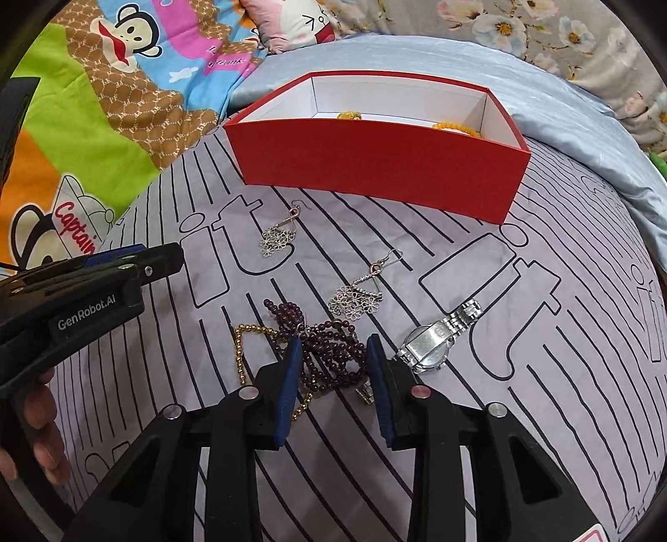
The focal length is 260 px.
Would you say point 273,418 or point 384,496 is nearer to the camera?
point 273,418

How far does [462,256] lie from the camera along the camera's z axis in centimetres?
15.5

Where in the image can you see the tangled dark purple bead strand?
(329, 355)

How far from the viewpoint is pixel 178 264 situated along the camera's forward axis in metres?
0.137

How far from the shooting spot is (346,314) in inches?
5.66

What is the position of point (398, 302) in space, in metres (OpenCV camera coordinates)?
(0.036, 0.013, 0.144)

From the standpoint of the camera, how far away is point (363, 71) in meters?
0.239

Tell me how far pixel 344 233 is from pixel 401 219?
0.042 metres

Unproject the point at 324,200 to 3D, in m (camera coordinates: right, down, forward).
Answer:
(-0.008, -0.062, 0.196)

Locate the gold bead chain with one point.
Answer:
(239, 352)

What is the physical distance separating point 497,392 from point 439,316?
0.184ft

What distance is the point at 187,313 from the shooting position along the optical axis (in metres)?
0.155

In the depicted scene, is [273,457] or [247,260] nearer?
[273,457]

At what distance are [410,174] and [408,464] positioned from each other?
0.571ft

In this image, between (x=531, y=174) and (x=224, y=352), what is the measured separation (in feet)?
1.051

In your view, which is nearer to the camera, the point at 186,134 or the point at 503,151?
the point at 503,151

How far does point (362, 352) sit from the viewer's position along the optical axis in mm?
130

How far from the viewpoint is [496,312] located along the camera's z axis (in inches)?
5.18

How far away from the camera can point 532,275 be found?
0.459 feet
